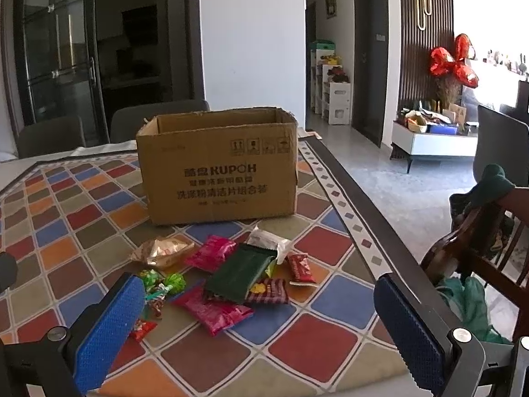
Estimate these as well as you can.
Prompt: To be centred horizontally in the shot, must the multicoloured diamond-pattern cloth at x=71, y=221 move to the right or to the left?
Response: Right

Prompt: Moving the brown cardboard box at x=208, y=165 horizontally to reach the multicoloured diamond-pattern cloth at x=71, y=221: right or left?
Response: Left

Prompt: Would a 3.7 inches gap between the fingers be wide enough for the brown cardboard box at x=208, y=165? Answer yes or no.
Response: No

